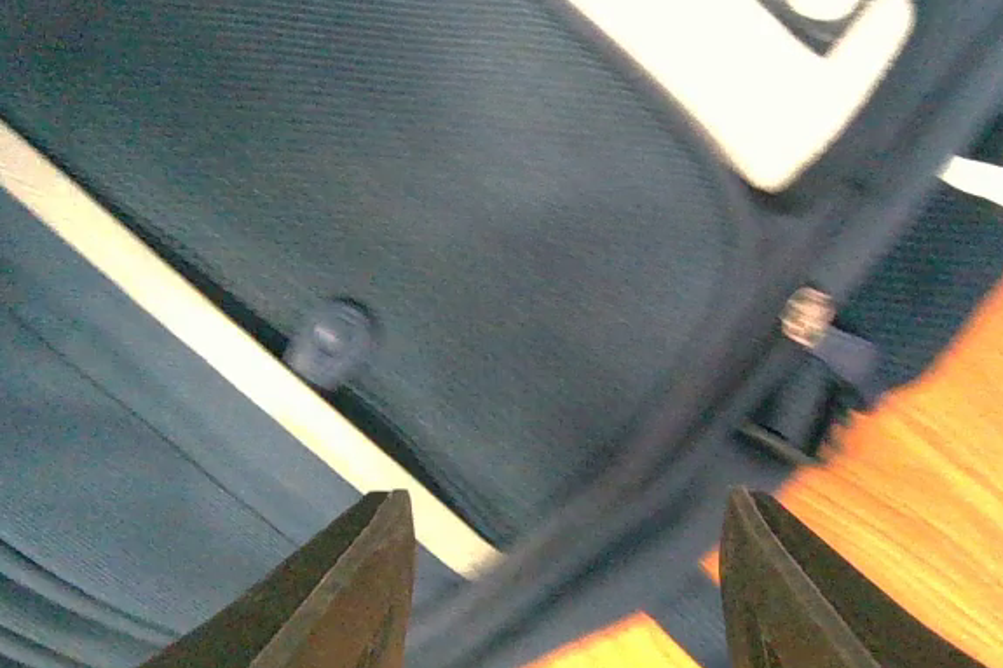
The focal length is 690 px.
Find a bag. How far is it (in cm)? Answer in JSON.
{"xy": [548, 267], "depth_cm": 15.4}
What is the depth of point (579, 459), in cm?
15.7
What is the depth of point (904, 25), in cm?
16.8
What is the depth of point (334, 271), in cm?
14.6
